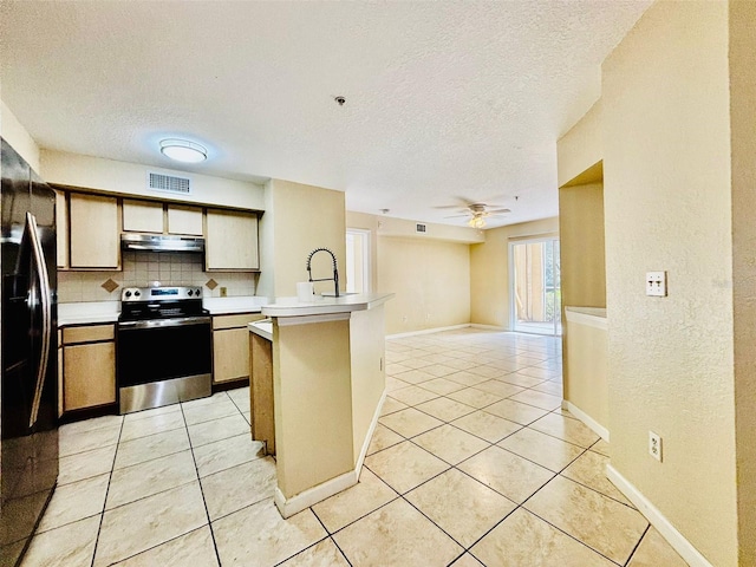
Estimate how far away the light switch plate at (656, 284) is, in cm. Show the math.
Edge pixels: (657, 271), (657, 297)
Real span ~ 12.1 cm
Span in the image = 297 - 271 = 26 px
Focal length ~ 310 px
Distance = focal length * real span / span in the image = 310 * 12.1 / 26 = 144.3 cm
